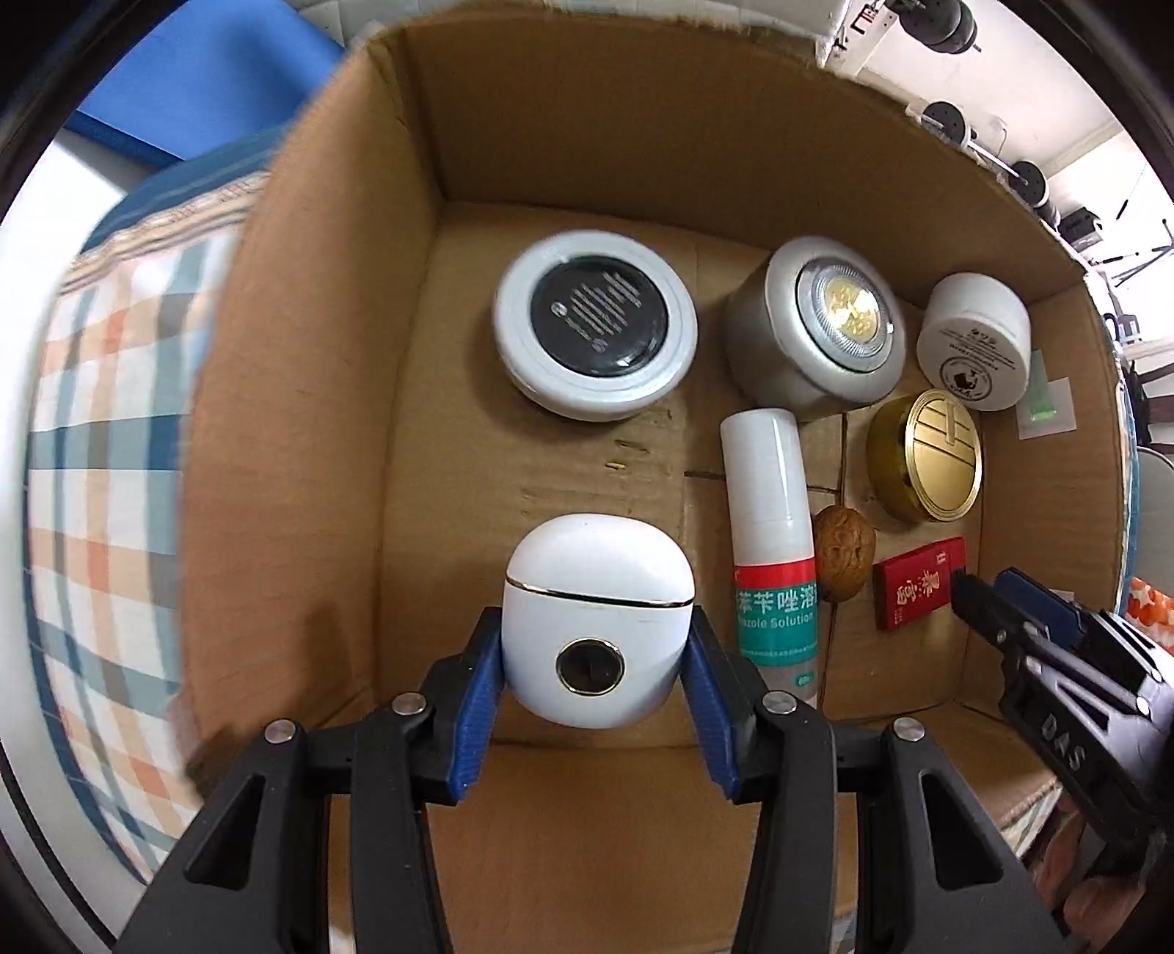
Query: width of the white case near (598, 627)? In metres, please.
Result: roughly 0.045 m
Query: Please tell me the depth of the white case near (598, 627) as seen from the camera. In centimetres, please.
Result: roughly 9.9 cm
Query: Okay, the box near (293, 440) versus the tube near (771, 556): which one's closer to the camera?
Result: the box
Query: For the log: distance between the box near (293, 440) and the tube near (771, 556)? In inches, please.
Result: roughly 5.9 in
